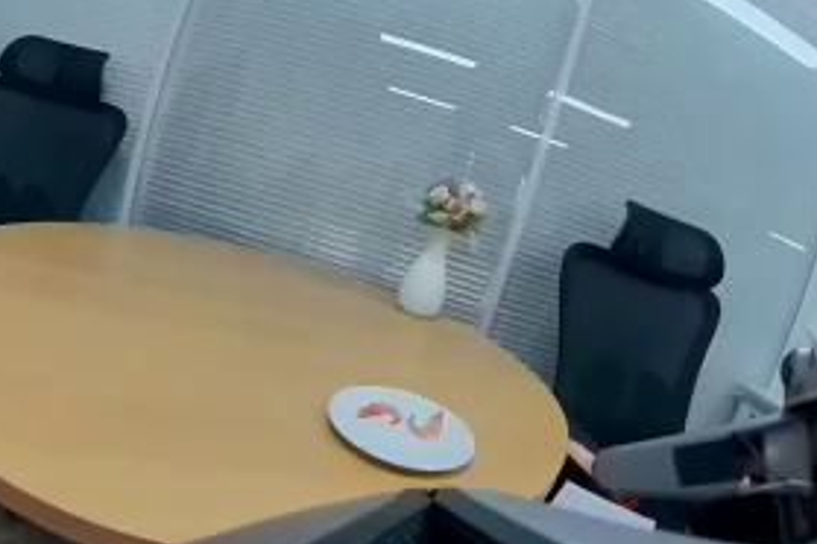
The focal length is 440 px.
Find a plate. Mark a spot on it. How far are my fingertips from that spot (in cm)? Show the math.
Where the fingertips would meet: pixel (439, 461), depth ≈ 11.0 cm
Plate: pixel (440, 443), depth ≈ 42.2 cm
Forward = object depth − fingertip depth = 42.2 − 11.0 = 31.2 cm
Right of the fingertips ≈ 2.3 cm
Down from the fingertips ≈ 13.2 cm
Distance = √(forward² + right² + down²) = √(31.2² + 2.3² + 13.2²) = 34.0 cm
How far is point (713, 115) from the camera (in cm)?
113.5
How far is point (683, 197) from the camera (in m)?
1.17
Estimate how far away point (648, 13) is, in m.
1.09
